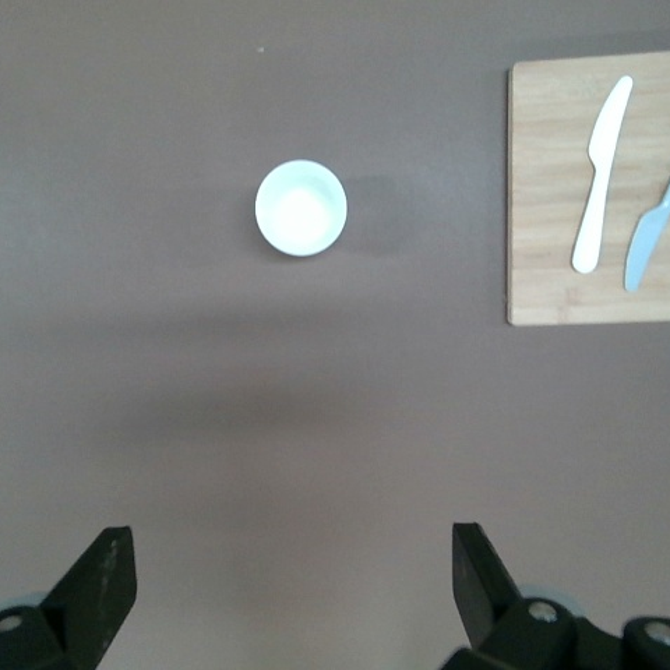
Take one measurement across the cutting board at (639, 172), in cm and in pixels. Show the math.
Physical size ≈ 23.5 cm
Endpoints: (639, 55), (639, 320)
Size in pixels = 320 - 55 = 265 px
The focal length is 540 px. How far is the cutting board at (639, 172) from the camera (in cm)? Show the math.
Distance from the camera = focal length * physical size / size in pixels = 540 * 23.5 / 265 = 47.9 cm
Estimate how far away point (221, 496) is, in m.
0.582
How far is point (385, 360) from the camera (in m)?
0.545
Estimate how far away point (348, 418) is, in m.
0.557
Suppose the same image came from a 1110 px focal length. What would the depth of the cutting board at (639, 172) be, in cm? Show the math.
Distance from the camera = focal length * physical size / size in pixels = 1110 * 23.5 / 265 = 98.4 cm
